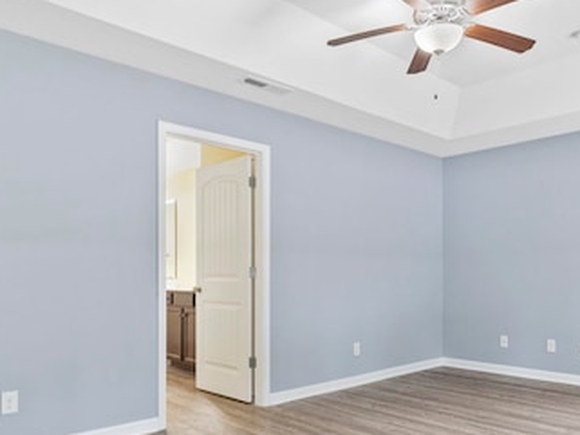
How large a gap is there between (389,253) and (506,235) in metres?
1.29

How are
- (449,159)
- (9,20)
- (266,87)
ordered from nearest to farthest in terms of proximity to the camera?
(9,20)
(266,87)
(449,159)

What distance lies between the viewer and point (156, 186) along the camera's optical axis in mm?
3910

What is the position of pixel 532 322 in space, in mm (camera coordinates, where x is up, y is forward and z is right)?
(-1074, 5171, 2498)

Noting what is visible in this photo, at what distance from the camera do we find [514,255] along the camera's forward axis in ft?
17.7

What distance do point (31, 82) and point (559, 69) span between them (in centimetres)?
394

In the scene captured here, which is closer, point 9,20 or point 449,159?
point 9,20

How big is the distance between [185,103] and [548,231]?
143 inches

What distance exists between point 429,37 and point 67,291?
8.64ft

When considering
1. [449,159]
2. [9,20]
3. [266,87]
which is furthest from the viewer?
[449,159]

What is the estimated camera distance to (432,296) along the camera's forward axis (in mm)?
5921

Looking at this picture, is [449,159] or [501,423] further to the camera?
[449,159]

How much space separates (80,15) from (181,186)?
13.3 feet

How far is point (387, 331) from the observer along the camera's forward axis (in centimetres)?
539

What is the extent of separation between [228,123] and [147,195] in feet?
2.97

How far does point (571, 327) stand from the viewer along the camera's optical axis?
4.86 metres

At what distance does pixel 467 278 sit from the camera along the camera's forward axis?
581 centimetres

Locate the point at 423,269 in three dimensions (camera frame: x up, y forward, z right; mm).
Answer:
(-594, 5863, 1519)

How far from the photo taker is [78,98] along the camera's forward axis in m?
3.66

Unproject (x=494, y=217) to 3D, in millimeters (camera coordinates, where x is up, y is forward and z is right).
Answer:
(-1, 5634, 2233)

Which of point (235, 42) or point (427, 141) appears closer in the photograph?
point (235, 42)

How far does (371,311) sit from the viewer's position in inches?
207

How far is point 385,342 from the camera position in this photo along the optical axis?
5.37 metres
